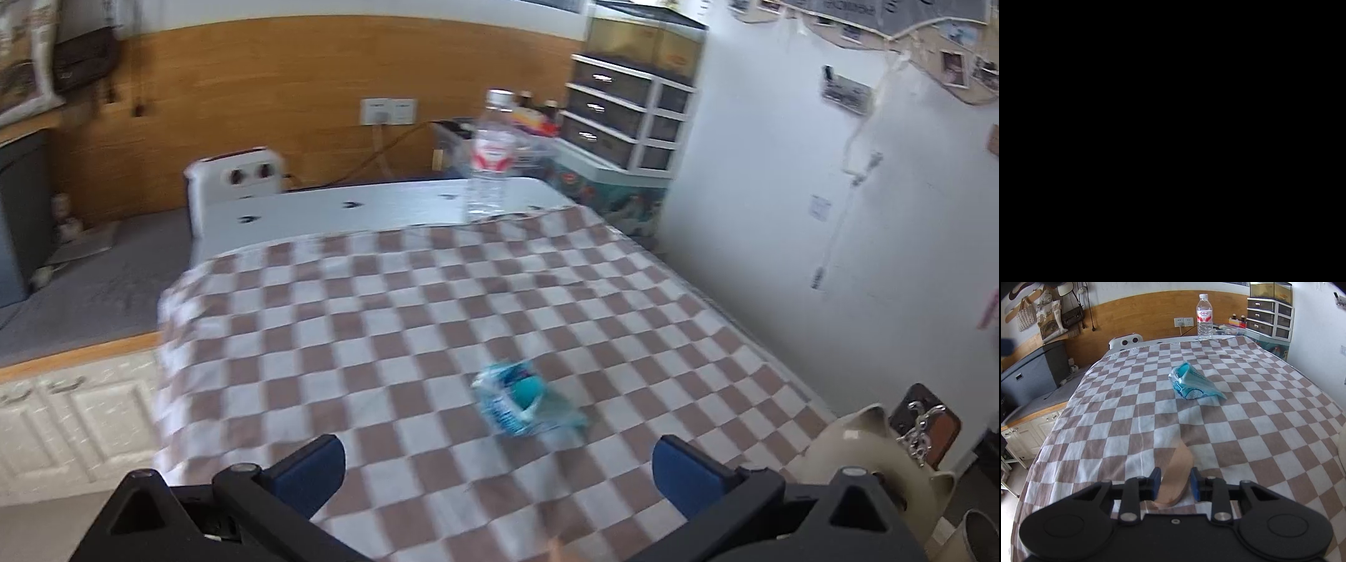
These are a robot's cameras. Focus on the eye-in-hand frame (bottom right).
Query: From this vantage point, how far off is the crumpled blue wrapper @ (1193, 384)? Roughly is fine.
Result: About 247 mm
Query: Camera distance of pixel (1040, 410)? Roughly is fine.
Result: About 813 mm
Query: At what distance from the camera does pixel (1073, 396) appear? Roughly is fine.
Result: About 349 mm
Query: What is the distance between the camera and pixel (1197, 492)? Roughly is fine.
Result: About 93 mm
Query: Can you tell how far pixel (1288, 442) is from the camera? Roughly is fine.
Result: About 194 mm
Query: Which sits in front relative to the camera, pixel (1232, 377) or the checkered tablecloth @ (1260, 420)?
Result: The checkered tablecloth @ (1260, 420)
